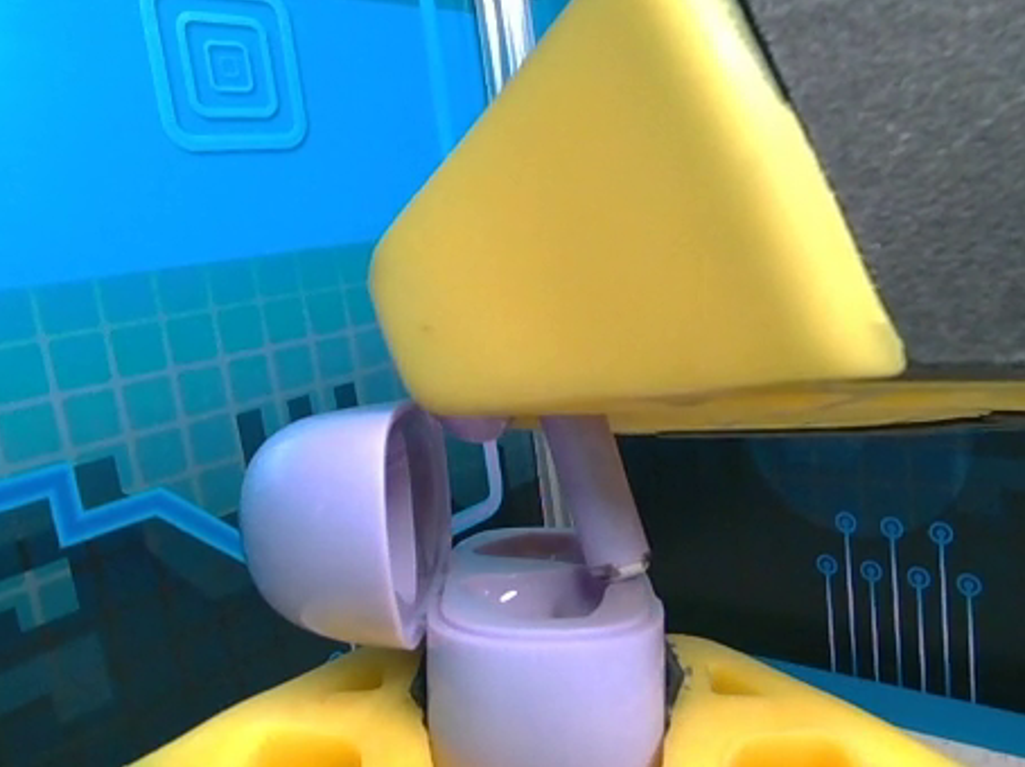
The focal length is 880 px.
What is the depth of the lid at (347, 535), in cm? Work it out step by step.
Real size ≈ 1.9 cm
Edges: (336, 413), (358, 644)
Size in pixels = sqrt((358 - 336)^2 + (644 - 413)^2) = 232 px
Depth = focal length * real size / size in pixels = 880 * 1.9 / 232 = 7.2 cm
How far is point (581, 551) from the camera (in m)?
0.083
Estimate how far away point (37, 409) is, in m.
0.517
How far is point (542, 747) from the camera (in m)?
0.066
